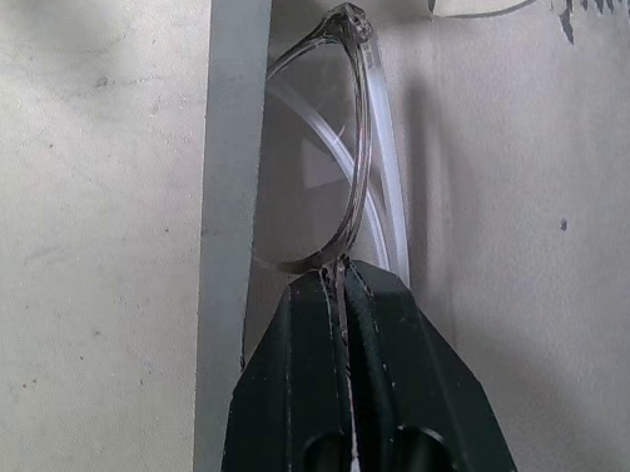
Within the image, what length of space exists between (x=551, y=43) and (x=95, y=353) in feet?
0.487

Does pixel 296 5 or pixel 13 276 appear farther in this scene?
pixel 13 276

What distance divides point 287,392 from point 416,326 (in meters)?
0.022

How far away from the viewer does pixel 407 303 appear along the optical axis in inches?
3.06

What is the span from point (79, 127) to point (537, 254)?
136mm

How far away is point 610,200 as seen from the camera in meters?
0.119

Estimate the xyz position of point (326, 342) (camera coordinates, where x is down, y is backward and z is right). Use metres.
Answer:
(0.015, -0.070, 0.002)

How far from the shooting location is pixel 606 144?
0.403ft

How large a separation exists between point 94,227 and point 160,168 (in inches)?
1.05

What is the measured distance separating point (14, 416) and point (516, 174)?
0.495 feet

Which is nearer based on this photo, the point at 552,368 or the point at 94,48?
the point at 552,368

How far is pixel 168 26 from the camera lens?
0.156m

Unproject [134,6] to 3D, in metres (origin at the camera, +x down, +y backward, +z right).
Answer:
(-0.074, -0.159, -0.058)

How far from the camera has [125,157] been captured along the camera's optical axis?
0.485 feet

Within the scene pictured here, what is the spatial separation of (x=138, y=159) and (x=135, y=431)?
78 millimetres

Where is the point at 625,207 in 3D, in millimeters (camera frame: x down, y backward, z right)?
(-7, -118, 72)

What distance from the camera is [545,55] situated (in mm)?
131

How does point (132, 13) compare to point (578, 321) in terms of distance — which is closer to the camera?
point (578, 321)

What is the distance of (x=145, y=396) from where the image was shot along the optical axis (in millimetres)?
131

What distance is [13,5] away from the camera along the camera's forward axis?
0.167 metres

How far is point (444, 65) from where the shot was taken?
131mm
